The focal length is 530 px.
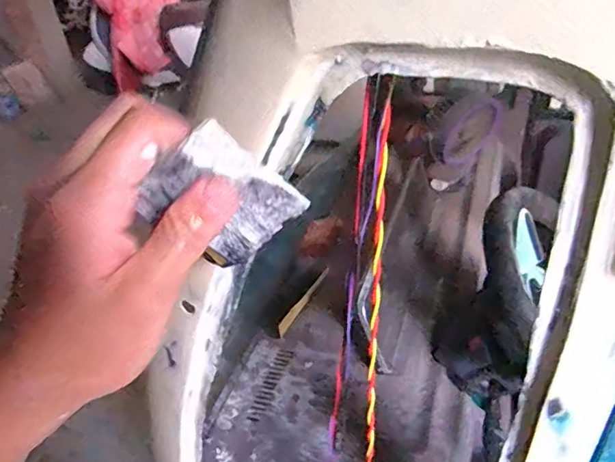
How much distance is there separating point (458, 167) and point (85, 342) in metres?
0.97

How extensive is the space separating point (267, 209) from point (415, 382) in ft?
1.82

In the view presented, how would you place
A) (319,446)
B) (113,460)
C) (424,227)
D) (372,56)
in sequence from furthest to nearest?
1. (113,460)
2. (424,227)
3. (319,446)
4. (372,56)

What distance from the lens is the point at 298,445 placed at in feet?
2.17

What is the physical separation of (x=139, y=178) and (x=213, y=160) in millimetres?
31

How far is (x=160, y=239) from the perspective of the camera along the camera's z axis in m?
0.23

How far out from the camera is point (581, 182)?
8.50 inches

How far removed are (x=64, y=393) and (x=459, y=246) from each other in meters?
0.91

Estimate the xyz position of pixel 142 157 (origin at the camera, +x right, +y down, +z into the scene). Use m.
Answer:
(-0.066, -0.029, 0.210)

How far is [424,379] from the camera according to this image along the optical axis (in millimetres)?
736

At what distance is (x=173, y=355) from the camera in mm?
395

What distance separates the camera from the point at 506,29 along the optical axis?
0.18m

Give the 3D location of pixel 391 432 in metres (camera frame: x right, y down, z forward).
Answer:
(0.109, 0.262, 0.686)

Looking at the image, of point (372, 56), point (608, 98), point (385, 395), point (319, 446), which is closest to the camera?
point (608, 98)

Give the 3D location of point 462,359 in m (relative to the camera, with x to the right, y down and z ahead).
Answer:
(0.214, 0.178, 0.731)

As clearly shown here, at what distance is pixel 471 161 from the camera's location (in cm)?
106.6

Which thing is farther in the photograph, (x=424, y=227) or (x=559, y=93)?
(x=424, y=227)

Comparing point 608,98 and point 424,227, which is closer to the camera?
point 608,98

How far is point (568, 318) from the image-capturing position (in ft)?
0.83

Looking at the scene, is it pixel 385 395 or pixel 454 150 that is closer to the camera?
pixel 385 395

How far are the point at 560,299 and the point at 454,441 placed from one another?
48.8cm

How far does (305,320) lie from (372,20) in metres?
0.64

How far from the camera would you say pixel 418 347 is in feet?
2.56
